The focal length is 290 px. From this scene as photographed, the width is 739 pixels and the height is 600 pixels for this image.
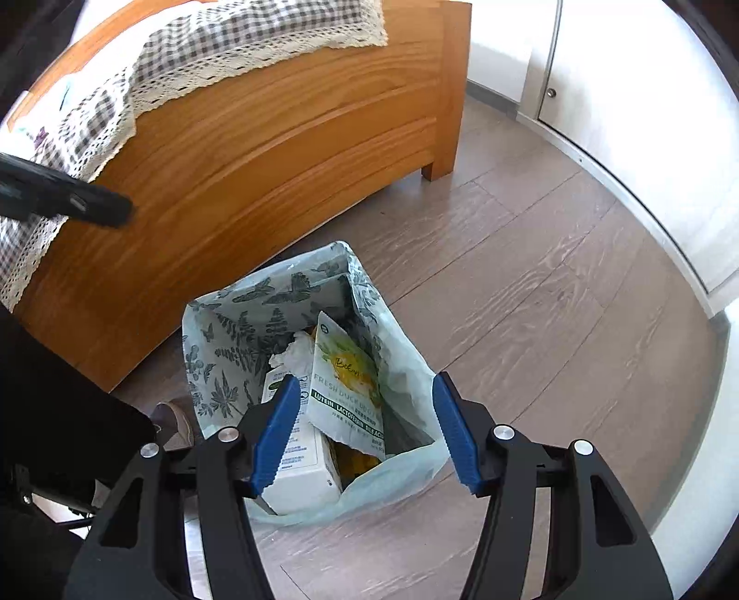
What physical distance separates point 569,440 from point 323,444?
1.350ft

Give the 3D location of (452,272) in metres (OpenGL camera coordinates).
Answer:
(0.155, 0.061, -0.500)

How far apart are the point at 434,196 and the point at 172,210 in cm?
50.7

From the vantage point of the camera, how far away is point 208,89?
0.196m

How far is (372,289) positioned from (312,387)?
0.364 feet

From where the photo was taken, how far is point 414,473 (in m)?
0.203

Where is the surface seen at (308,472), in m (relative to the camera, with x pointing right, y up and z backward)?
(-0.049, -0.139, -0.205)

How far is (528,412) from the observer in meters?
0.386

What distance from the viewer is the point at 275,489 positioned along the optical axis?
7.91 inches

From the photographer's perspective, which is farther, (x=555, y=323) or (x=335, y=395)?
(x=555, y=323)

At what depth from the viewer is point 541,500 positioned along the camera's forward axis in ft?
1.044

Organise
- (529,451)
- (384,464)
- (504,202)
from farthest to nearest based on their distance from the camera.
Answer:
(504,202) > (384,464) > (529,451)

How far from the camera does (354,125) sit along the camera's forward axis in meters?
0.359

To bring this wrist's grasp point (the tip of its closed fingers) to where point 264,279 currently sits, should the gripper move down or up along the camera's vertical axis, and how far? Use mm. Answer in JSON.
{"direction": "up", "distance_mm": 64}

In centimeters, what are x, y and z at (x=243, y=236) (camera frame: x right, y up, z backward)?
(-19.3, 10.9, -40.2)

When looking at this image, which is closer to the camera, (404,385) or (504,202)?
(404,385)

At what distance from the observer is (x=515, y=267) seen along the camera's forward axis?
0.493 m

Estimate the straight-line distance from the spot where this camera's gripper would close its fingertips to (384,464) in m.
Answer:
0.123

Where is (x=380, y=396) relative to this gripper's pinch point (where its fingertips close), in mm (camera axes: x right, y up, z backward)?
(15, -78, -220)

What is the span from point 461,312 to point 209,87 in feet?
1.599

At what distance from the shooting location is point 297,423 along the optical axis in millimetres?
262

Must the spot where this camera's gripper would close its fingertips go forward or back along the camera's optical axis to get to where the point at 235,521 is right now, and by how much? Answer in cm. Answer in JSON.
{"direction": "back", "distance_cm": 8.5}

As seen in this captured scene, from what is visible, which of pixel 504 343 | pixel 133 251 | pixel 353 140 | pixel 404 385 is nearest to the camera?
pixel 404 385

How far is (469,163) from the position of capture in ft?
2.039

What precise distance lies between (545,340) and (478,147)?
543 millimetres

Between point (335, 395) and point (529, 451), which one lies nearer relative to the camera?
point (529, 451)

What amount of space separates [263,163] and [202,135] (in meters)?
0.099
